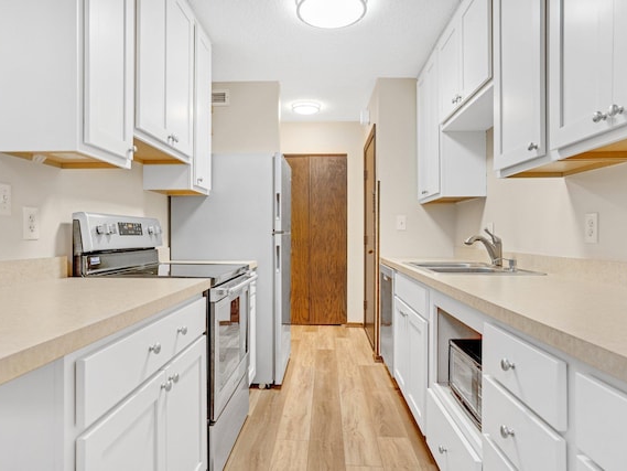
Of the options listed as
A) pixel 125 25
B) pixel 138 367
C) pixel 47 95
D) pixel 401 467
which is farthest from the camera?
pixel 401 467

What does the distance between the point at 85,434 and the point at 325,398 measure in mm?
2064

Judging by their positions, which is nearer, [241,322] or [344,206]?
[241,322]

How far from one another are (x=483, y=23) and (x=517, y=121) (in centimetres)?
69

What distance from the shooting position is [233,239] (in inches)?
113

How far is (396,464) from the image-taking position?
1.93 metres

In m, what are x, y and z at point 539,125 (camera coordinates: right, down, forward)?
(0.78, -0.38, 1.49)

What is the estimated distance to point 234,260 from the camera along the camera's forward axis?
2834 mm

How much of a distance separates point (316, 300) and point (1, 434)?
4.33 meters

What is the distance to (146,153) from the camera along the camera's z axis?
215 centimetres

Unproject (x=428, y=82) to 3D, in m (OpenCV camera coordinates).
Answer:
(0.83, -1.12, 3.12)

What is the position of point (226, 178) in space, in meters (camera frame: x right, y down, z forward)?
(-0.60, -0.39, 2.90)

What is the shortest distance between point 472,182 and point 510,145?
1.17 m

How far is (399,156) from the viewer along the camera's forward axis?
3.50m

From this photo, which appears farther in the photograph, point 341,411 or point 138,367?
point 341,411

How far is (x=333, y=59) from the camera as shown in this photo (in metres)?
3.13

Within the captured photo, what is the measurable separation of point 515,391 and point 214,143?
2998 millimetres

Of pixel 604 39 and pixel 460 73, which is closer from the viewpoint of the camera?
pixel 604 39

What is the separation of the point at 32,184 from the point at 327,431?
1.80 meters

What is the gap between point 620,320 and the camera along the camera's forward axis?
0.94 metres

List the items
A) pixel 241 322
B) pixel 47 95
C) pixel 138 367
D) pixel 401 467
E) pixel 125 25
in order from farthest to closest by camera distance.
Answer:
pixel 241 322 > pixel 401 467 > pixel 125 25 > pixel 47 95 > pixel 138 367

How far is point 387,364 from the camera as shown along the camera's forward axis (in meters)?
3.18

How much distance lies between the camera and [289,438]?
218 centimetres
